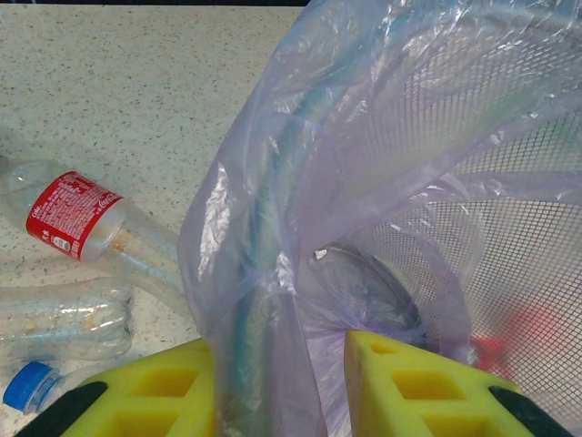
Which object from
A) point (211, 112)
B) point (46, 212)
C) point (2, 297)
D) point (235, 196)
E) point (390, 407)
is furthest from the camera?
point (211, 112)

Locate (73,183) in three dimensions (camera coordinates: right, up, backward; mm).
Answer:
(-171, 27, -276)

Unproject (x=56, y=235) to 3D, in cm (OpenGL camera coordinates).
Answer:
(-17.7, -1.3, -26.6)

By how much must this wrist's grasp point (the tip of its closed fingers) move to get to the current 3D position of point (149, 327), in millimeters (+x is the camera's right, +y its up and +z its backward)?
(-125, -62, -216)

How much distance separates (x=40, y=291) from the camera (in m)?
0.293

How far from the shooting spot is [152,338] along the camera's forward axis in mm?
307

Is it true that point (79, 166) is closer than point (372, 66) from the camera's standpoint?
No

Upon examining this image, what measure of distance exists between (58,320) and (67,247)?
0.224 ft

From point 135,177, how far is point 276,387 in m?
0.329

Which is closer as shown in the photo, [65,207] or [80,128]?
[65,207]

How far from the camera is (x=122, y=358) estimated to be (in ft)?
0.968

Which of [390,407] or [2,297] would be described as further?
[2,297]

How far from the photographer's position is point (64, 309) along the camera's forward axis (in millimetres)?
294

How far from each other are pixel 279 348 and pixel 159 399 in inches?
0.89

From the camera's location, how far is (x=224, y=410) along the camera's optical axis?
6.6 cm

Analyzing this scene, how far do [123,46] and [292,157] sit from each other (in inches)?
16.25

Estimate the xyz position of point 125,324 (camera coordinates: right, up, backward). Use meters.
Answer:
(-0.143, -0.092, -0.304)

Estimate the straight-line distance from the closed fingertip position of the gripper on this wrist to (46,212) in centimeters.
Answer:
25.3

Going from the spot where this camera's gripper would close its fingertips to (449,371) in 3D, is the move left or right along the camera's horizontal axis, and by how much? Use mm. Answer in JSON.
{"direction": "right", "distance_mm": 29}

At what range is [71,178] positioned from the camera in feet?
0.911

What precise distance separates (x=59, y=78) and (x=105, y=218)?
0.638 ft

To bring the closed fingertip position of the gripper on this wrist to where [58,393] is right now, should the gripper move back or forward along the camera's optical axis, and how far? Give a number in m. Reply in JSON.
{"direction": "forward", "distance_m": 0.169}

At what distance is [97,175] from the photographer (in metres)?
0.340

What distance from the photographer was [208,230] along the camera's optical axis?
0.077 metres

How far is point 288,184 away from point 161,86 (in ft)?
1.236

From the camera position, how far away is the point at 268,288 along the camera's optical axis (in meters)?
0.070

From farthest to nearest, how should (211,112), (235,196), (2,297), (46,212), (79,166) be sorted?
1. (211,112)
2. (79,166)
3. (2,297)
4. (46,212)
5. (235,196)
